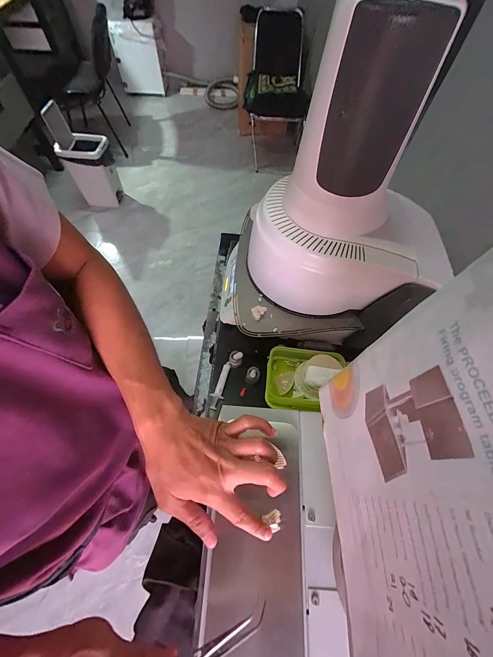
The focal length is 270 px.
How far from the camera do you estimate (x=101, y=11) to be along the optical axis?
1.640 meters

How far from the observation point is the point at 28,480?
0.245 m

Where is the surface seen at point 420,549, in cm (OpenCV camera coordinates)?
(7.5, 9.6, 11.7)

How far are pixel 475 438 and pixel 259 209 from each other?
469mm

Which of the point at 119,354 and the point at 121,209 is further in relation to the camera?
the point at 121,209

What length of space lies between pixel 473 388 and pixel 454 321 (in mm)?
25

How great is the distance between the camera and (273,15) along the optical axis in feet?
5.479

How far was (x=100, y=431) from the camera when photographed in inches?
13.38

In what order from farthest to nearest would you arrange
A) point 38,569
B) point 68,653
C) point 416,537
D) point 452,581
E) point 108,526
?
point 108,526
point 38,569
point 68,653
point 416,537
point 452,581

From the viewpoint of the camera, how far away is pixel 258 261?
1.713ft

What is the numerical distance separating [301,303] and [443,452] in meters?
0.414

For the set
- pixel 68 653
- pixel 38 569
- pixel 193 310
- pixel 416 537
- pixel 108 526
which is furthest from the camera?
pixel 193 310

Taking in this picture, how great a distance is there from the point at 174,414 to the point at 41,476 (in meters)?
0.132

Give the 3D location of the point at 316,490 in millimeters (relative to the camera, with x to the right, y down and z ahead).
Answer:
(87, 203, 337)

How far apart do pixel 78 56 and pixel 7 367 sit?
9.217ft

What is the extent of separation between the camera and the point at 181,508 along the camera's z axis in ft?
0.887

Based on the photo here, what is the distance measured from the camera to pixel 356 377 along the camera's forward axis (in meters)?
0.179

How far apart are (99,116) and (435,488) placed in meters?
2.835

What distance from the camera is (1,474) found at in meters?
0.224

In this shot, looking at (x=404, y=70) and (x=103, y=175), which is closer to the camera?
(x=404, y=70)

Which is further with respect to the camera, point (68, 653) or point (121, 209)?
point (121, 209)

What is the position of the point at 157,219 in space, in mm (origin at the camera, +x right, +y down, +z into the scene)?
(-619, -760, 1874)

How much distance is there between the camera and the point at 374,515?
15.3cm
